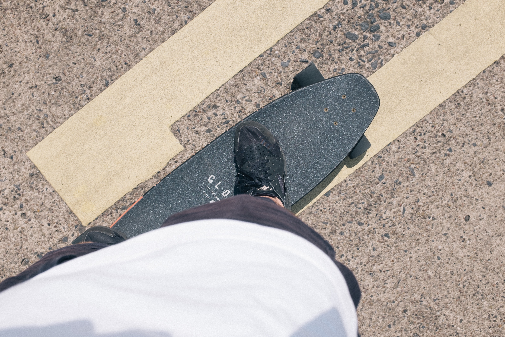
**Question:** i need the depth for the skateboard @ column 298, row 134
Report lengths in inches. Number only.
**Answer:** 30.2

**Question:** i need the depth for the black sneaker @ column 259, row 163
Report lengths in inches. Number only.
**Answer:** 29.7

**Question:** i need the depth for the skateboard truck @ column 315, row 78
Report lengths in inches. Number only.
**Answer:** 29.7

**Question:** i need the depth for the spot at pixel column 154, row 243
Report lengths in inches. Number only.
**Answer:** 16.8

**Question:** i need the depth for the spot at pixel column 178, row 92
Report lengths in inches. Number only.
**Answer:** 30.9

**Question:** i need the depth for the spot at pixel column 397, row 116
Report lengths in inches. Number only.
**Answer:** 30.7

